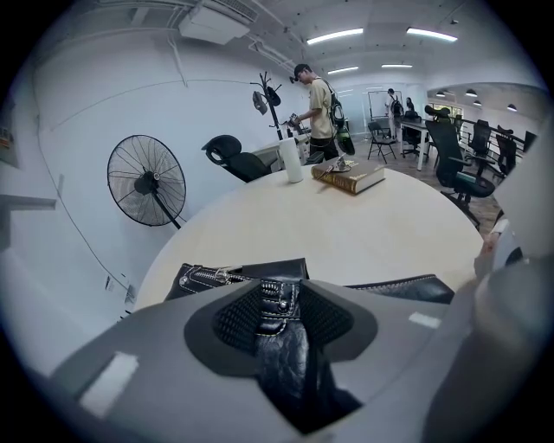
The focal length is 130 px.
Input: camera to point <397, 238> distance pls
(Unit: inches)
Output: In this image, the depth of point <397, 238> is roughly 7.9 in.
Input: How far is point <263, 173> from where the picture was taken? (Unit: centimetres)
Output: Looking through the camera, point <263, 173> is about 73.4 cm away.
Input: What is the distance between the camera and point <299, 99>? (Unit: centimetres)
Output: Point <299, 99> sits 304.3 cm from the camera.
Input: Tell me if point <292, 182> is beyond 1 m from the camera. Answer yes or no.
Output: no
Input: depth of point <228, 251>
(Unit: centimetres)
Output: The distance from the camera to point <228, 251> is 32.0 cm.
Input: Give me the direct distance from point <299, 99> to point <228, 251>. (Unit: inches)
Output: A straight line from point <299, 99> to point <228, 251> would be 178.7 in long.
